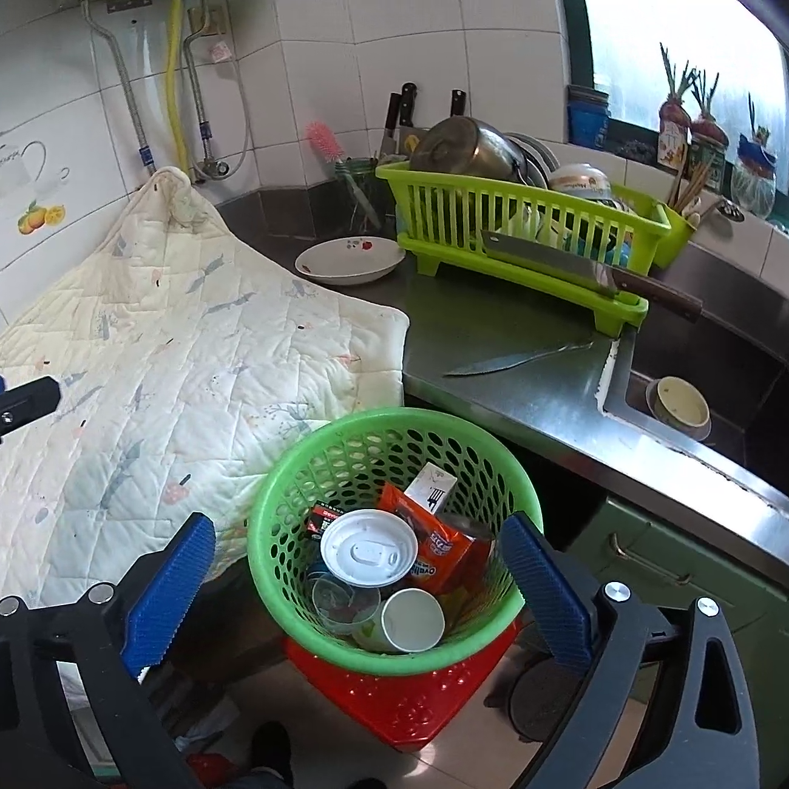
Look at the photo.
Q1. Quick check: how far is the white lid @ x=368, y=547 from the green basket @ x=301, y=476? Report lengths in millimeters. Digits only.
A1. 104

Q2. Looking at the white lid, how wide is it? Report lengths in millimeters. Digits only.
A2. 96

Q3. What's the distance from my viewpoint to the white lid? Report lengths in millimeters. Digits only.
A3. 362

